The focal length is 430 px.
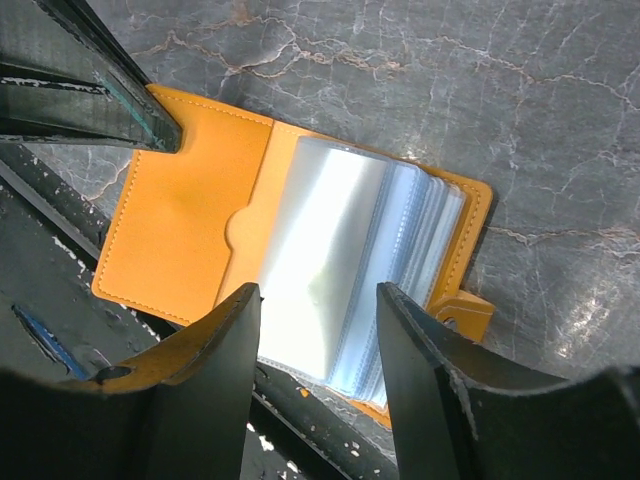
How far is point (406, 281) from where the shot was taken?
16.1cm

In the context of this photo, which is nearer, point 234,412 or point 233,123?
point 234,412

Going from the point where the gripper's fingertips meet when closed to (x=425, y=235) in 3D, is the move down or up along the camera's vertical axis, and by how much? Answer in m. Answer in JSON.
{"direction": "up", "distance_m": 0.019}

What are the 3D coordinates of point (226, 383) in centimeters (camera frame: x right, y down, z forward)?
(-2.1, 3.1, 9.4)

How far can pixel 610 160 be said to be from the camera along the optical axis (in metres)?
0.142

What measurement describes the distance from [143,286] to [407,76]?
0.488 feet

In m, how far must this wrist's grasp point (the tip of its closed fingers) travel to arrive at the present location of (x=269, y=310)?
0.036

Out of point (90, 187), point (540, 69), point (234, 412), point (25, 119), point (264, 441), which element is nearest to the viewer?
point (234, 412)

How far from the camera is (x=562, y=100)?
5.84 inches

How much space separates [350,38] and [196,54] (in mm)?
87

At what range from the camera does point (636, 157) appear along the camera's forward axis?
13.9cm

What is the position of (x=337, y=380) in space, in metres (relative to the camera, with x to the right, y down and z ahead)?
(0.007, 0.055, 0.168)

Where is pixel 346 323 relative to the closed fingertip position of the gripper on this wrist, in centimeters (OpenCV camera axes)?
(1.1, 1.4, 1.6)

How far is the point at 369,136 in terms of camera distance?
0.594 ft

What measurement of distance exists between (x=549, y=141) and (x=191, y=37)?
0.180 meters

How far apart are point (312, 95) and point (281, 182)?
41 millimetres

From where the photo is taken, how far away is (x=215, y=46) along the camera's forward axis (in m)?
0.218

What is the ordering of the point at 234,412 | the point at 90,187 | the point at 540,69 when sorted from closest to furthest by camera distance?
the point at 234,412, the point at 540,69, the point at 90,187

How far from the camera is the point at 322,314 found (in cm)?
16.7

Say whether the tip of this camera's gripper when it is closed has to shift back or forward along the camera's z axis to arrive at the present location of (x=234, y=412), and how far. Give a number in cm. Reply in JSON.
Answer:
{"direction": "back", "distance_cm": 4.7}

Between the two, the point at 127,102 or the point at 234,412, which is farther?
the point at 127,102

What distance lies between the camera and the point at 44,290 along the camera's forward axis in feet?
0.932

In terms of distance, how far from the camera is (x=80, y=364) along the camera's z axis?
269mm

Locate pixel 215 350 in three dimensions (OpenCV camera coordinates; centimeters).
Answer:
(-2.1, 2.2, 8.7)

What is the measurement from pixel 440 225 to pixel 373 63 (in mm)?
75

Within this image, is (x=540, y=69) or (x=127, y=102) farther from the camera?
(x=127, y=102)

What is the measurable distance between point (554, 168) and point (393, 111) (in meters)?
0.064
